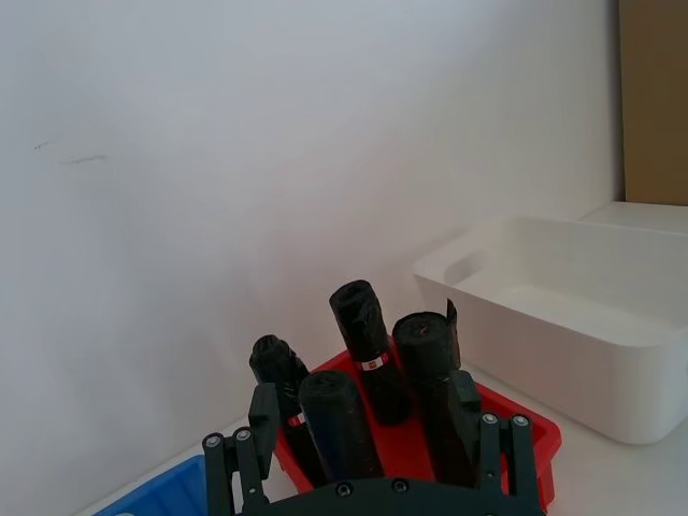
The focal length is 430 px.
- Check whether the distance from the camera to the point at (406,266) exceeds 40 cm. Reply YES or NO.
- YES
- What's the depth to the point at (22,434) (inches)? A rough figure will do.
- It's 16 in away.
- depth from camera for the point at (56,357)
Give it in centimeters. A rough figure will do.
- About 42 cm from the camera.
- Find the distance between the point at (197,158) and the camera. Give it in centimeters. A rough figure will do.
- Depth: 46 cm.
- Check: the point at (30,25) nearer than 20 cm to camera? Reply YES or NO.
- NO
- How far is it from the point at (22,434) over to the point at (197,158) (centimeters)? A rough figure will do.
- 33 cm
